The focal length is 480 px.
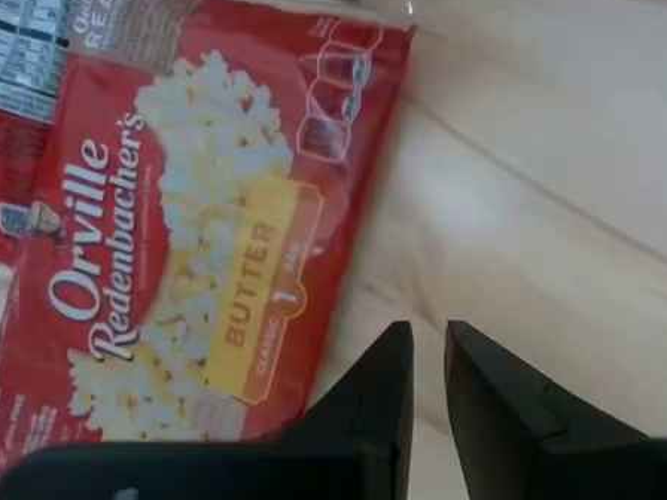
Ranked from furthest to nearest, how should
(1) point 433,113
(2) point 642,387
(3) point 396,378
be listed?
1. (1) point 433,113
2. (2) point 642,387
3. (3) point 396,378

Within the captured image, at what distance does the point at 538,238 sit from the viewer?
0.127m

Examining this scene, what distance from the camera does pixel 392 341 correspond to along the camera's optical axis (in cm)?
9.2

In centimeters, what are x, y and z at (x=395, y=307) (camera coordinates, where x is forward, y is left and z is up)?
(13.8, -1.8, -1.6)

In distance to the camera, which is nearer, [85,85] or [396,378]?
[396,378]

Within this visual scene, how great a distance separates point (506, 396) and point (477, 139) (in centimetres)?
8.7

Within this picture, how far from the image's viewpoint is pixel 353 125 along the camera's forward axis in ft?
0.416

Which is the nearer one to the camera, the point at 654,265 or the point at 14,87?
the point at 654,265

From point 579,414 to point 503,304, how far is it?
6.9 cm

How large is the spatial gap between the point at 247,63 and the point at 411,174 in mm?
54

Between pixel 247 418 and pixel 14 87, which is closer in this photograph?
pixel 247 418

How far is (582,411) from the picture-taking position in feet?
0.204

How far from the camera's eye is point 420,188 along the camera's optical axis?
0.138 metres

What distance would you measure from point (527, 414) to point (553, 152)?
8.9cm

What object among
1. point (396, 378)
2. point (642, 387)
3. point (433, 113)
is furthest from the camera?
point (433, 113)

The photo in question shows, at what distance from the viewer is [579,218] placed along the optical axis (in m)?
0.124

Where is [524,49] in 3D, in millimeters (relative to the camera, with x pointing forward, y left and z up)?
(132, -54, 56)

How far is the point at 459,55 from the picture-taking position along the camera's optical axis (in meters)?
0.138

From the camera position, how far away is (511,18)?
0.440 feet

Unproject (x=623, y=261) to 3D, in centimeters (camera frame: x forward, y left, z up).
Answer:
(12.0, -7.6, -0.3)

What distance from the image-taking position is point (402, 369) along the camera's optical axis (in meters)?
0.079

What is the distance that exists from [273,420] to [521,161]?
9.8 centimetres

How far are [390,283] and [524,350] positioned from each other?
1.62 inches
